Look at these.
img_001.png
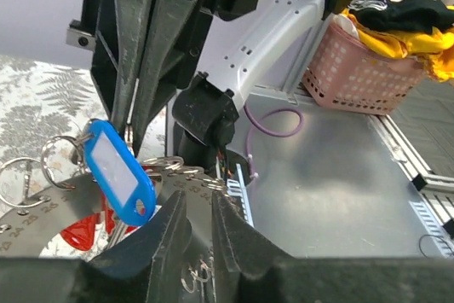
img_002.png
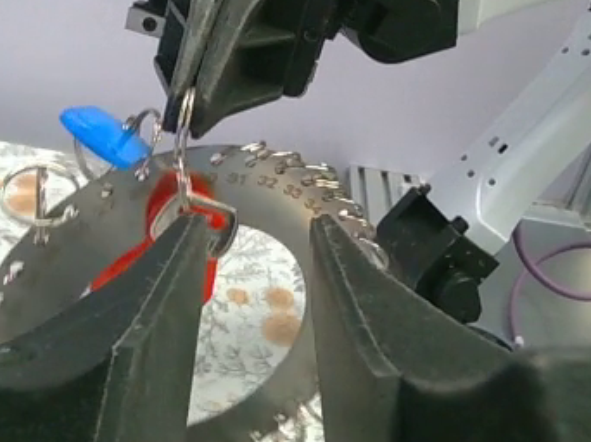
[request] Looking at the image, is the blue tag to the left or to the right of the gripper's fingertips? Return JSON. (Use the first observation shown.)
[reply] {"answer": "left"}
